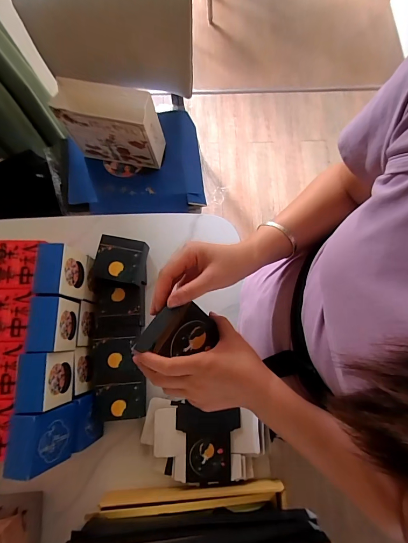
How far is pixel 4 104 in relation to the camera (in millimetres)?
1207

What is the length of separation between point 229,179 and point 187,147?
0.498 metres

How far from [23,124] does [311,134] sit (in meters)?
1.299

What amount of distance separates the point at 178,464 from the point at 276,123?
152.3cm

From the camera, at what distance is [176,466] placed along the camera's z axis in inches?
22.70

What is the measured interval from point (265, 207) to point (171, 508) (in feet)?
4.105

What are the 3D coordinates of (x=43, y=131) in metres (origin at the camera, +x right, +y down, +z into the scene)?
(-0.677, -0.601, 1.367)

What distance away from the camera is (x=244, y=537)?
47.2 centimetres

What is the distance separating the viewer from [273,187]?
1.492 m

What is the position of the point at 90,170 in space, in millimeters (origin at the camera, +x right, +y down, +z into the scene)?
(-368, -335, 1042)

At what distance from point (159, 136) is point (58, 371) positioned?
0.721 meters

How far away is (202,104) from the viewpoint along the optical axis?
155.4 centimetres

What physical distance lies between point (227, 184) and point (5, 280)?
3.802 feet

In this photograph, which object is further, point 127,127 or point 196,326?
point 127,127

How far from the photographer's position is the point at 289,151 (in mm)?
1524

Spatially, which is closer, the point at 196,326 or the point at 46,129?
the point at 196,326

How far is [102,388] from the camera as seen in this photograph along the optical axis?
0.596 m

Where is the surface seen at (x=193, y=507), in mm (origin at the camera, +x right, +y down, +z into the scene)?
(-17, 424, 555)

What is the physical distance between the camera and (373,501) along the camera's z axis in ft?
1.042

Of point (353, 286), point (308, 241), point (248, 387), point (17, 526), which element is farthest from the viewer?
point (17, 526)

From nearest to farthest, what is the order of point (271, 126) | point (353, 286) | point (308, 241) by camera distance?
point (353, 286), point (308, 241), point (271, 126)

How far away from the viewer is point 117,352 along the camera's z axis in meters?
0.612

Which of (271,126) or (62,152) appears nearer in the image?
(62,152)
